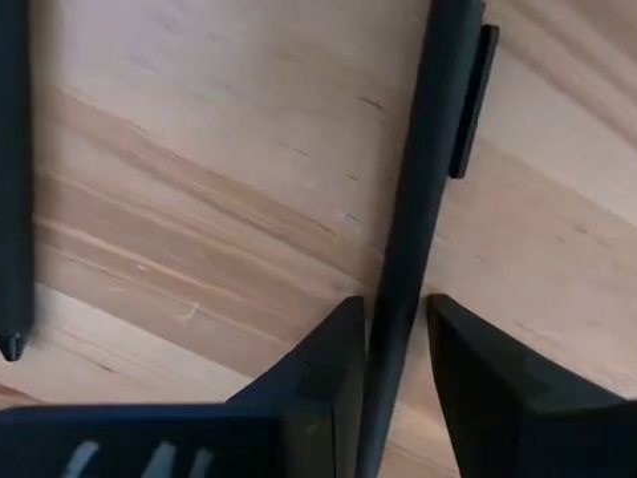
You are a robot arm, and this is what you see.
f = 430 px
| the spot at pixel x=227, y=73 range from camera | 9.2 cm. |
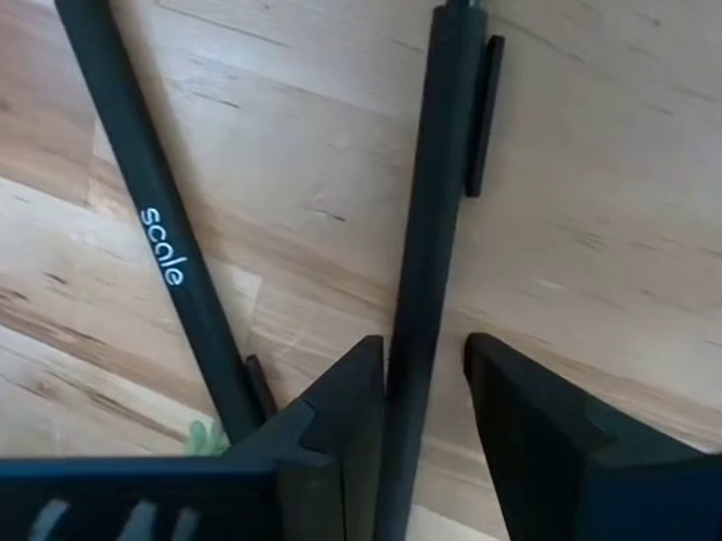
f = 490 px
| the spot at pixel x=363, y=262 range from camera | 11.0 cm. |
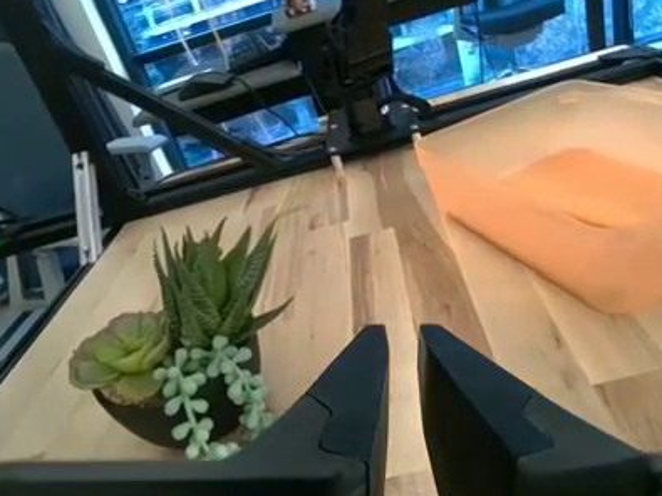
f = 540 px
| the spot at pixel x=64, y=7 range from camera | 320.6 cm. |
